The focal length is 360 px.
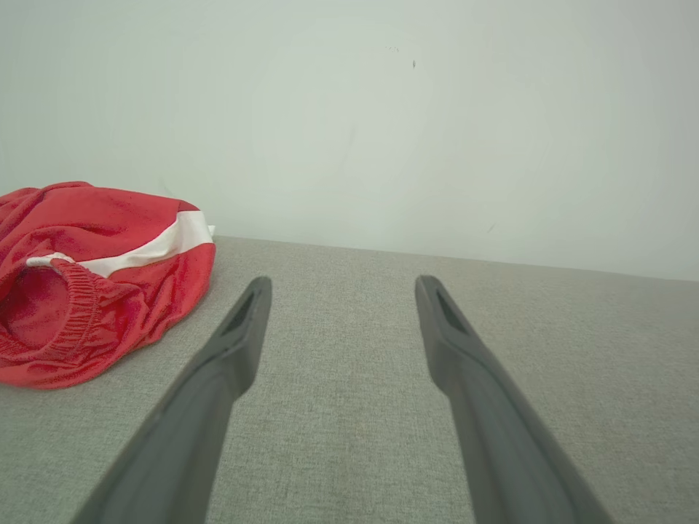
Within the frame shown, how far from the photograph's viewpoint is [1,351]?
242 millimetres

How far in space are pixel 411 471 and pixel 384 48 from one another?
1.823 ft

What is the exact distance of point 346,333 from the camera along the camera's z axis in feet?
1.004

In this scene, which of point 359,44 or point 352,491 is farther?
point 359,44

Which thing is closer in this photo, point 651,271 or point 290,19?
point 290,19

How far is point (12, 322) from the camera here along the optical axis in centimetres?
25.6

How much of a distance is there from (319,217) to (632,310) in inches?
18.45

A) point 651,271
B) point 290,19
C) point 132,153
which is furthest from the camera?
point 651,271

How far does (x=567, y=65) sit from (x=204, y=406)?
2.227ft

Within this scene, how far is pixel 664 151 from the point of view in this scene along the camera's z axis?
59.0 cm

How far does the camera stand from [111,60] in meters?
0.545

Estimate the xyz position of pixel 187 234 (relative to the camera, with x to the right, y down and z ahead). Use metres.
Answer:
(-0.157, -0.027, 0.342)

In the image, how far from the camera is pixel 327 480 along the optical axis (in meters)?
0.198

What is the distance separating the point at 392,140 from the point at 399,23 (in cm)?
16.2

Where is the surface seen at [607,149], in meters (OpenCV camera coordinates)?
(0.427, -0.186, 0.591)

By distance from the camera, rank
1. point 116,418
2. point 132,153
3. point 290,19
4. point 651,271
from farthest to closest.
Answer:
point 651,271 > point 132,153 > point 290,19 > point 116,418

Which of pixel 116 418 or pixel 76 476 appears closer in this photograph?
pixel 76 476

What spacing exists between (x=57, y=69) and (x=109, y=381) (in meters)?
0.580

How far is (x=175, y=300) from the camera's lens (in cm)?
31.0

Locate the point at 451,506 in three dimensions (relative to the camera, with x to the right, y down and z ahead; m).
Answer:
(0.058, 0.138, 0.192)

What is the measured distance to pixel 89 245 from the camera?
284mm

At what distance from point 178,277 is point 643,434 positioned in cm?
39.2

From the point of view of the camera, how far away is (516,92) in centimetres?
56.0
